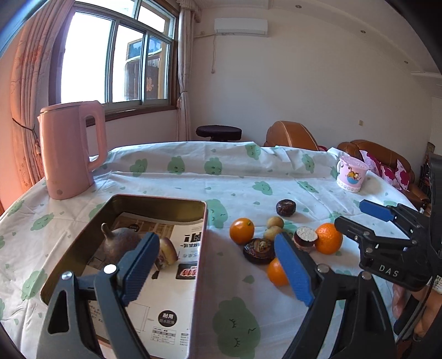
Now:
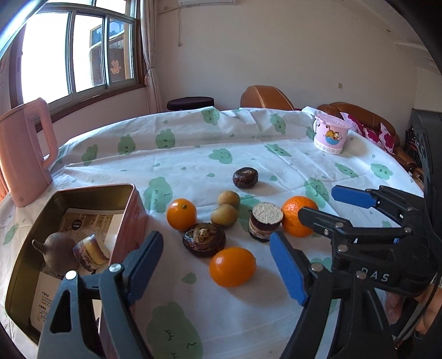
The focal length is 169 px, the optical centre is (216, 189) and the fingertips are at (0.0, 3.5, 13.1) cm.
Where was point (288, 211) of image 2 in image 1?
[321, 233]
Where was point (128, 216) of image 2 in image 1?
[205, 226]
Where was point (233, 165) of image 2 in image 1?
[274, 197]
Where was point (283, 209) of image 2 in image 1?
[317, 231]
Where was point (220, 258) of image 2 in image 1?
[277, 263]
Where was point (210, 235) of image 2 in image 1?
[267, 246]
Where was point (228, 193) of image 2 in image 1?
[276, 218]
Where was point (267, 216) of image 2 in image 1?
[306, 236]
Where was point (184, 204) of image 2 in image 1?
[249, 222]
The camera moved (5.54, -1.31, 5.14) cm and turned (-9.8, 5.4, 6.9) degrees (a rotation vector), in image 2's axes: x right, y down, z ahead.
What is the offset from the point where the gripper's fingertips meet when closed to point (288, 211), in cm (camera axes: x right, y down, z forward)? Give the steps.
In image 1: (321, 233)
Lens distortion: too large to triangulate
Depth ≈ 16.1 cm
Right of the camera ≈ 7.4 cm
Down from the camera ≈ 2.3 cm
From the fingertips = (right, down, depth) - fingertips = (7.4, 2.3, 16.1) - (0.0, 3.5, 13.1) = (7.4, -1.2, 3.0) cm
If I closed now, would that point be between the fingertips? no
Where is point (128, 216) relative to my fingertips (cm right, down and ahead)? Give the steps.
In image 1: (205, 226)
Lens distortion: too large to triangulate
Depth ≈ 14.3 cm
Right of the camera ≈ -8.2 cm
Down from the camera ≈ 2.5 cm
From the fingertips = (right, down, depth) - fingertips = (-8.2, 2.5, 14.3) - (0.0, 3.5, 13.1) = (-8.2, -1.0, 1.2) cm
If I closed now, would that point be between the fingertips? no
